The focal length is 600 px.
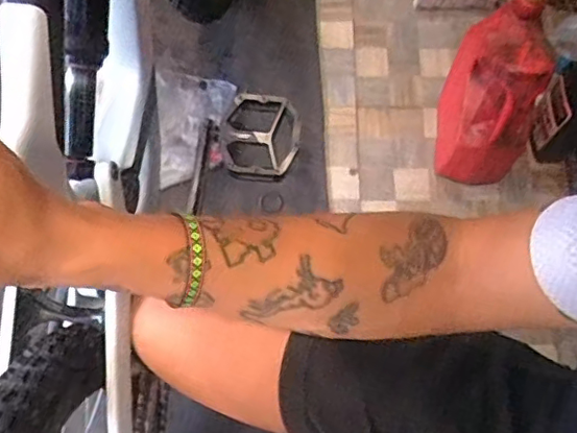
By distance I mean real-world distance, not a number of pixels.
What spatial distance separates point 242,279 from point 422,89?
991 mm

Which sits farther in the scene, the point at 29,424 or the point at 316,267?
the point at 29,424

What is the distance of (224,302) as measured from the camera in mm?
341

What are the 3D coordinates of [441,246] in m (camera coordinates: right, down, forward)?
(0.096, 0.019, 0.377)

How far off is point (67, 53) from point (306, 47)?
83.0 cm

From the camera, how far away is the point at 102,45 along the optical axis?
1.676 ft

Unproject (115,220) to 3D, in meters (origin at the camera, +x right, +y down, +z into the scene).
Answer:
(-0.090, 0.002, 0.309)

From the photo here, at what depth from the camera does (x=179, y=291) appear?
12.74 inches

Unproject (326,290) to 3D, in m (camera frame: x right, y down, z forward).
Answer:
(0.022, 0.044, 0.353)

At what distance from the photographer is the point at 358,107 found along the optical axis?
1.229 metres

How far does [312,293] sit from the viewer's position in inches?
13.83

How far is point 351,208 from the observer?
1181mm

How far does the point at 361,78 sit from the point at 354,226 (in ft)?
3.048

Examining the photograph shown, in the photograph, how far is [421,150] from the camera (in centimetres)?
118.4

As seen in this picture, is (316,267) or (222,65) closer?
(316,267)

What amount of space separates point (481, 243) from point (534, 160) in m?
0.903

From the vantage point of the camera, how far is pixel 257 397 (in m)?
0.519

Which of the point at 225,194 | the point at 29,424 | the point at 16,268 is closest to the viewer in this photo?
the point at 16,268

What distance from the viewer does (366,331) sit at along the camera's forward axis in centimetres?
37.8

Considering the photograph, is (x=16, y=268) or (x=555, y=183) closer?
(x=16, y=268)

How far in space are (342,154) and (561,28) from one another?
0.444 meters

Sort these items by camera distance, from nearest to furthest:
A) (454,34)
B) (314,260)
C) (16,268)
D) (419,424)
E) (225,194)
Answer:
(16,268)
(314,260)
(419,424)
(225,194)
(454,34)

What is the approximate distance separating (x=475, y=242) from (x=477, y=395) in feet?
0.535
